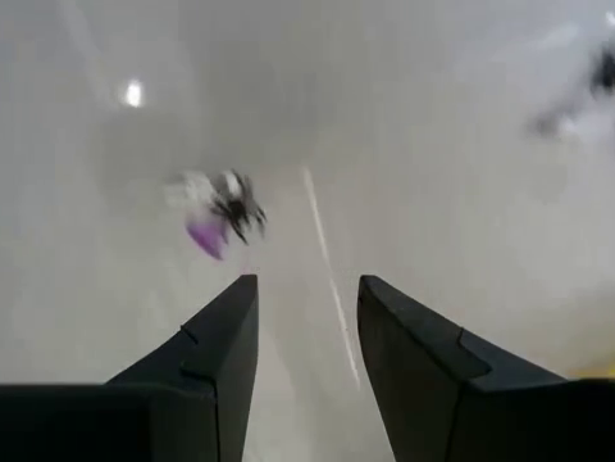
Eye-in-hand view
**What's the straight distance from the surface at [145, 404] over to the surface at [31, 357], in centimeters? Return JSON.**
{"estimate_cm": 23.1}

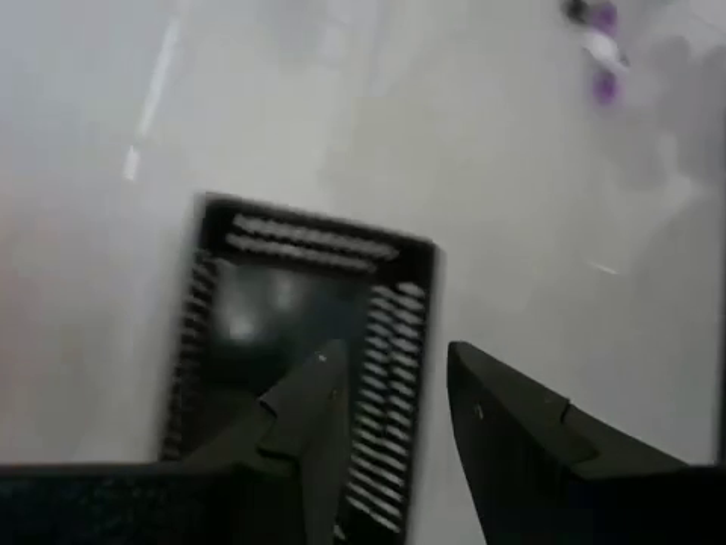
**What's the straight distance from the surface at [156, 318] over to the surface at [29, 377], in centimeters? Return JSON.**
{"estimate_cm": 5.9}

